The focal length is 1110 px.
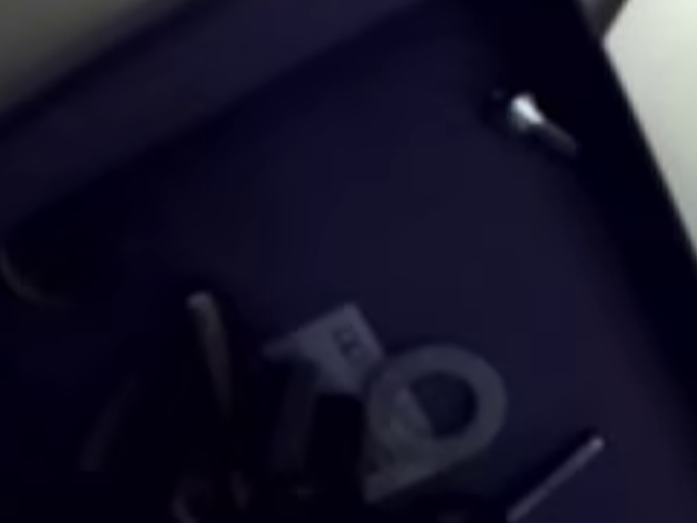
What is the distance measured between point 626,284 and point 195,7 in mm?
84

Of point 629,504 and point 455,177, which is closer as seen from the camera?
point 455,177

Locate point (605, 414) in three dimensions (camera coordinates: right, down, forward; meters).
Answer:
(0.044, 0.026, 0.186)

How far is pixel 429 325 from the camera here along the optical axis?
17.9 cm

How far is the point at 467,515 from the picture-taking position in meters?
0.130

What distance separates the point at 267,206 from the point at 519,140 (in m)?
0.040

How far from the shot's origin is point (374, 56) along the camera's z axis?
0.161 meters

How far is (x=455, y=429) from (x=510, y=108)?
5.6 cm

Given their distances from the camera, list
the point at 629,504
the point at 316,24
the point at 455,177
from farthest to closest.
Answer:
the point at 629,504 > the point at 455,177 > the point at 316,24

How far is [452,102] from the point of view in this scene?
0.164 metres

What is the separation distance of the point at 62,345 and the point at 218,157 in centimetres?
4.2

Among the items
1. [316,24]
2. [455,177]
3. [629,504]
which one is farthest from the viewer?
[629,504]

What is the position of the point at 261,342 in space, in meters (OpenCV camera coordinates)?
(-0.014, 0.013, 0.180)

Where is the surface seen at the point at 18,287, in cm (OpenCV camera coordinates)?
(-5.3, 0.4, 17.3)

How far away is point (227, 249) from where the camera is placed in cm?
17.4

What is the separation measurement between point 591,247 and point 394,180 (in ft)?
0.109

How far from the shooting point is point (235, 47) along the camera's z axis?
13.7 cm

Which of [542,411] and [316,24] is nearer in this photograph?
[316,24]

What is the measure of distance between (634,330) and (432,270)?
36 millimetres

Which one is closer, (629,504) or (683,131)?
(683,131)

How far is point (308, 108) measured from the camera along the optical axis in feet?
0.538

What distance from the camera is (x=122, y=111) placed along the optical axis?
140 mm

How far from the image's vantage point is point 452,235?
0.565ft
